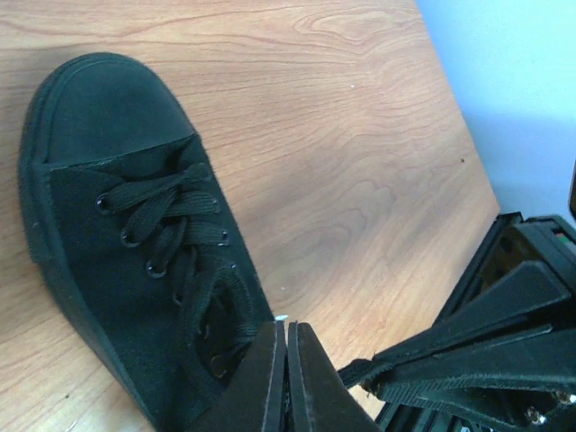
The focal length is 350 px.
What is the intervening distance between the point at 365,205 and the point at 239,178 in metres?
0.138

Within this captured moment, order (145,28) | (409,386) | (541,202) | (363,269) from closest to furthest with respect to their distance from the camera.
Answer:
(409,386)
(145,28)
(363,269)
(541,202)

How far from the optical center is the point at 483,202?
0.525m

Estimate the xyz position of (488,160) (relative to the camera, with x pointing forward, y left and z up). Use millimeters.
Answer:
(616, -359, 101)

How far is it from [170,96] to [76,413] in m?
0.150

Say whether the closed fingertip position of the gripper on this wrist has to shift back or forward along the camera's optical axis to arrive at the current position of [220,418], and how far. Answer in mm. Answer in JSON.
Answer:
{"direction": "back", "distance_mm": 41}

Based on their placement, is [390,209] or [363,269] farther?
[390,209]

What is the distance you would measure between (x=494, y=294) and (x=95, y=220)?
16.3 cm

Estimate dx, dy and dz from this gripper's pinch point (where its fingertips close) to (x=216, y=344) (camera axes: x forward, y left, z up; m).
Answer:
(0.047, 0.028, -0.017)

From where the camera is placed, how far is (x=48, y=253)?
0.456 ft

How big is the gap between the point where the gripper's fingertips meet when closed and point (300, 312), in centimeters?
15.5

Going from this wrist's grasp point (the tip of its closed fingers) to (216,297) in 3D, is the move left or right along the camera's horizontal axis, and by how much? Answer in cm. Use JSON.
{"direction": "left", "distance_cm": 2.9}

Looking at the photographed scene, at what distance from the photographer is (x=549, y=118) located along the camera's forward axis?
54.1 cm

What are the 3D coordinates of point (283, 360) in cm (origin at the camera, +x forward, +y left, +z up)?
(7.3, 0.0, -3.0)

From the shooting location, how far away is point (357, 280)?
0.970 ft

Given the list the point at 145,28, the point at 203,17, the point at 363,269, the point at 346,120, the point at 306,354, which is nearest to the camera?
the point at 306,354

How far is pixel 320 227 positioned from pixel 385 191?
0.360ft

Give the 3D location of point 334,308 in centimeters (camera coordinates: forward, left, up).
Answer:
(27.1, -3.8, -6.9)

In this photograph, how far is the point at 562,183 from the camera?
1.845ft

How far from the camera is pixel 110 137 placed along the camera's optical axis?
0.486ft

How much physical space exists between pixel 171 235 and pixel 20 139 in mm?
88

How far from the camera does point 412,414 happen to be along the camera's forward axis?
0.307 metres

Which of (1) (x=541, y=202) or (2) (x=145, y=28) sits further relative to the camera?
(1) (x=541, y=202)

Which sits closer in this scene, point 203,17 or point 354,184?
point 203,17

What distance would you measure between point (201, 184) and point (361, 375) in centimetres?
10.7

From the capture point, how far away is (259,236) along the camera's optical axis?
240mm

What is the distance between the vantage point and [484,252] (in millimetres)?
484
